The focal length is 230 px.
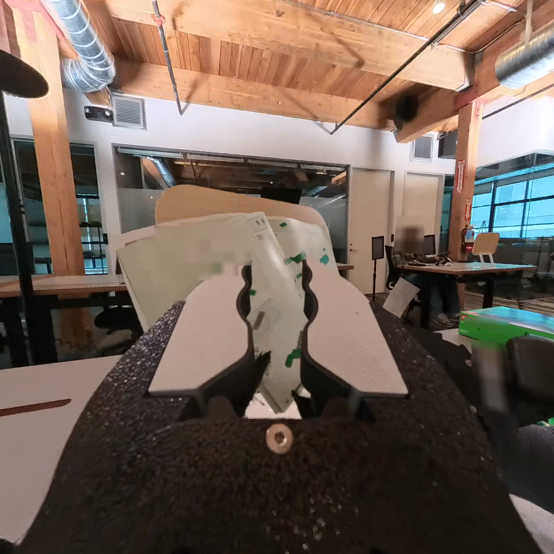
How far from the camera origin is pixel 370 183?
14.501ft

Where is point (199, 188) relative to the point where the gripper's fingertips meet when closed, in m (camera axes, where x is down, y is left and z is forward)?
(-0.104, 0.099, 0.152)

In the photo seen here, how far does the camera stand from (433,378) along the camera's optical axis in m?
0.07

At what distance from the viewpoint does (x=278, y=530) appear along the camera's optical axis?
38mm

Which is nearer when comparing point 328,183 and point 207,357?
point 207,357

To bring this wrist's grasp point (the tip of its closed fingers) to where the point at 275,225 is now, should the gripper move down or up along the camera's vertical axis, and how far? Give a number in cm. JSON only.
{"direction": "up", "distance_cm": 7.2}

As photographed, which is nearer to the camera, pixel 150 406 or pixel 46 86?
pixel 150 406

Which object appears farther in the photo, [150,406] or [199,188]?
[199,188]

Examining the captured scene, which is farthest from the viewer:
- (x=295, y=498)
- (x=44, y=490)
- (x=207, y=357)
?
(x=44, y=490)

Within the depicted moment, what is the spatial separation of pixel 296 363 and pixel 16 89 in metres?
2.11

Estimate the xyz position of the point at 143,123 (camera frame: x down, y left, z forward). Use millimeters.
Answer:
(-2127, 1851, 3217)

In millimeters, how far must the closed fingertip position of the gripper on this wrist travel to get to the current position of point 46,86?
2034

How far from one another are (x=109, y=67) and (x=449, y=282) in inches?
163.13

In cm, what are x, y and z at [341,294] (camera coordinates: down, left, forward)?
(0.7, -2.7, 9.8)

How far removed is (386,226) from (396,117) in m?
1.90

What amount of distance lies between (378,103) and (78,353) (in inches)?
219.60

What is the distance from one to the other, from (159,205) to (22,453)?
1.144ft

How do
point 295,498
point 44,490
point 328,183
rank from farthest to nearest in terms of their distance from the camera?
point 328,183, point 44,490, point 295,498

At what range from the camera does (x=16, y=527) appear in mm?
209

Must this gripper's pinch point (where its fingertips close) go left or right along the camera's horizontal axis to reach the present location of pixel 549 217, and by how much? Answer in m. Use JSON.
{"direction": "right", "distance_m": 5.516}

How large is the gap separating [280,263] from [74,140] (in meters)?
4.20

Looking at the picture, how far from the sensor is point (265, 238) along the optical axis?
0.29 m

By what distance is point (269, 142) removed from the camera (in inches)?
148.11

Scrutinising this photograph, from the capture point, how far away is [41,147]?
1971mm

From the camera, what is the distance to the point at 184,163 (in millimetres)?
3682

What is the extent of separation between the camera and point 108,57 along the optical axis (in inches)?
82.63

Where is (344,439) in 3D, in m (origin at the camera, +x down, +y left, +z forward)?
(0.034, -0.014, 0.049)
